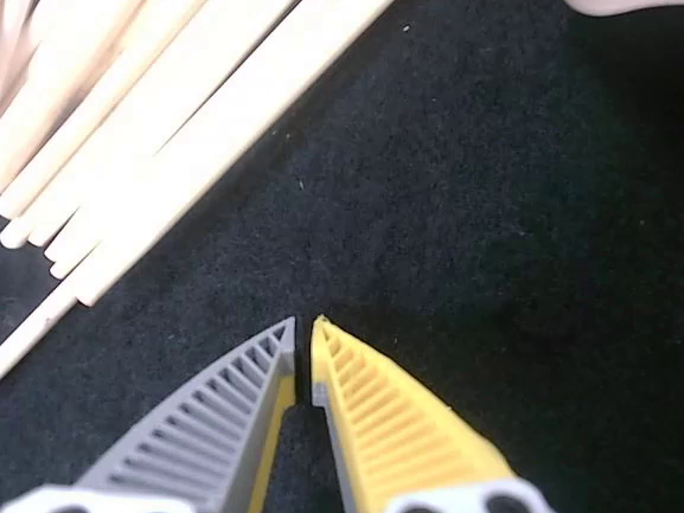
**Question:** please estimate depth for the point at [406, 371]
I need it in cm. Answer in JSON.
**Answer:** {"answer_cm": 13.5}

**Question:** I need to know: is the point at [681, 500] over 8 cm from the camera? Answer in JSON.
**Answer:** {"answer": true}

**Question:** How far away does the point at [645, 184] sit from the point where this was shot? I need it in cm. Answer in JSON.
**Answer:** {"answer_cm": 13.4}

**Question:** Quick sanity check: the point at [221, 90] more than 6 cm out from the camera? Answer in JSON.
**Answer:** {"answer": true}

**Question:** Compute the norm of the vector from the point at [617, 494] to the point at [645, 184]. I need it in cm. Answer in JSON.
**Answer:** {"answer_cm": 7.5}

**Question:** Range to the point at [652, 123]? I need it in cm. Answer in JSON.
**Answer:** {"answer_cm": 13.5}

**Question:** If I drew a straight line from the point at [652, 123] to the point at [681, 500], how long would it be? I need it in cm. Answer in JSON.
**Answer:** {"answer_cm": 9.1}

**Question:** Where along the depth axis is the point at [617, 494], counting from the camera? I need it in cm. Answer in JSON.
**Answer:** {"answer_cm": 13.1}

